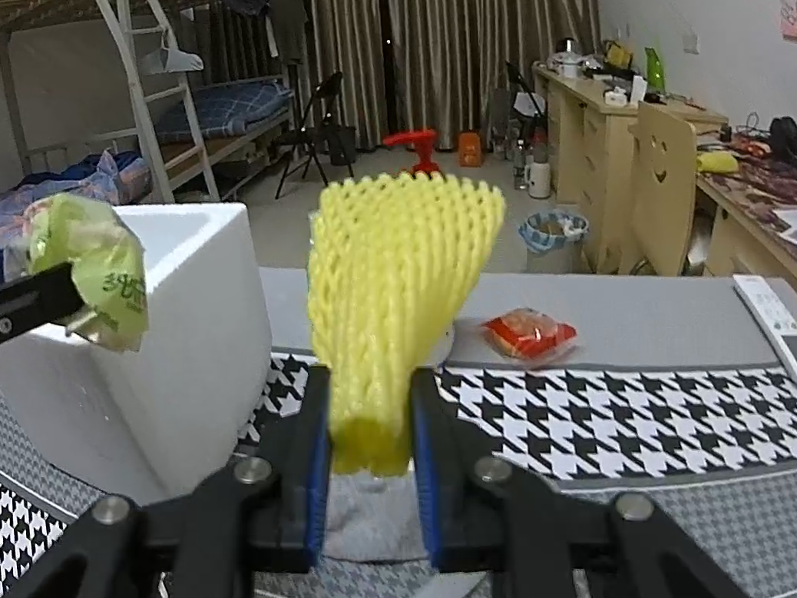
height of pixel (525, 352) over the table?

1.6 cm.

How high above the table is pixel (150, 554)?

21.1 cm.

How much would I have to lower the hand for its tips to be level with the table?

18.4 cm.

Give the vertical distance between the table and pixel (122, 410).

11.4 cm.

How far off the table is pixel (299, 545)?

21.2 cm.

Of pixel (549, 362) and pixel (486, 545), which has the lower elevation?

Pixel (549, 362).

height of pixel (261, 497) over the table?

21.1 cm.

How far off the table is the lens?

27.7 cm.

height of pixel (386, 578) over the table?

0.0 cm.

